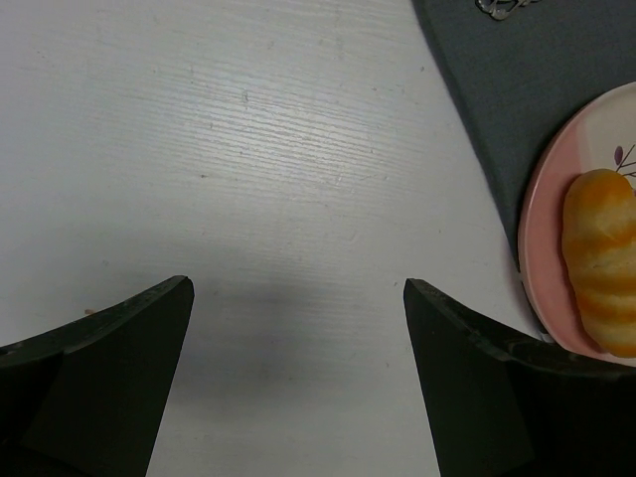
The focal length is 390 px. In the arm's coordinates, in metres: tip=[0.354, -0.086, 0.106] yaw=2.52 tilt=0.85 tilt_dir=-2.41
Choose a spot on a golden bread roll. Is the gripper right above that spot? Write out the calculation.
Golden bread roll: at (599, 208)
Spot straight below the gripper: (268, 260)
Gap right in the picture ≈ 0.200 m
Gap up in the picture ≈ 0.032 m
Picture right, in the arm's axes = (cos(yaw), sin(yaw)) = (cos(2.52), sin(2.52)) = (-0.813, 0.582)
Picture up, in the arm's axes = (-sin(yaw), cos(yaw)) = (-0.582, -0.813)
Move = gap right * picture right + gap up * picture up = 0.200 * (-0.813, 0.582) + 0.032 * (-0.582, -0.813) = (-0.181, 0.090) m
Goal = tip + move = (0.354, -0.086) + (-0.181, 0.090) = (0.173, 0.004) m
Distance to move = sqrt((-0.181)^2 + 0.090^2) = 0.202 m
Lined up (within 0.02 m)? 0.202 >= 0.02, so no
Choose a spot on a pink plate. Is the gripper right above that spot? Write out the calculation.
Pink plate: at (597, 139)
Spot straight below the gripper: (268, 260)
Gap right in the picture ≈ 0.224 m
Gap up in the picture ≈ 0.081 m
Picture right, in the arm's axes = (cos(yaw), sin(yaw)) = (cos(2.52), sin(2.52)) = (-0.813, 0.582)
Picture up, in the arm's axes = (-sin(yaw), cos(yaw)) = (-0.582, -0.813)
Move = gap right * picture right + gap up * picture up = 0.224 * (-0.813, 0.582) + 0.081 * (-0.582, -0.813) = (-0.229, 0.065) m
Goal = tip + move = (0.354, -0.086) + (-0.229, 0.065) = (0.125, -0.021) m
Distance to move = sqrt((-0.229)^2 + 0.065^2) = 0.238 m
Lined up (within 0.02 m)? 0.238 >= 0.02, so no
